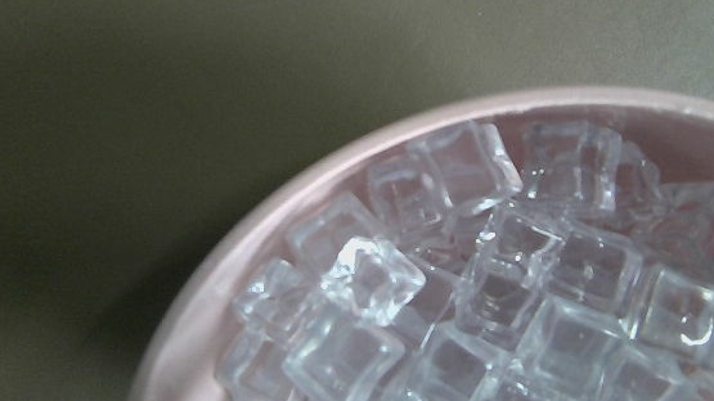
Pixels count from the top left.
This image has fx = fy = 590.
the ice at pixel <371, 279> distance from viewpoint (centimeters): 16
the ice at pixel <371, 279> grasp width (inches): 1
